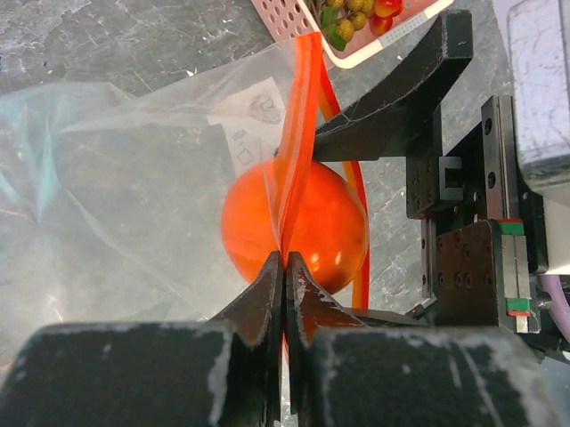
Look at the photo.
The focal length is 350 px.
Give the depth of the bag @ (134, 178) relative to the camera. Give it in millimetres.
It's roughly 331 millimetres from the lens.
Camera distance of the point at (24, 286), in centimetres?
The camera is 29.4 centimetres from the point at (24, 286).
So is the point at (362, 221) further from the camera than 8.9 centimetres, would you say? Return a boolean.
true
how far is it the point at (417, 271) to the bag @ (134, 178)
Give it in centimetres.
Around 37.5 centimetres, point to point.
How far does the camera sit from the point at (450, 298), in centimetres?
That's 13.8 centimetres.
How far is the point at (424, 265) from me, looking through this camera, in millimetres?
Around 188 millimetres.
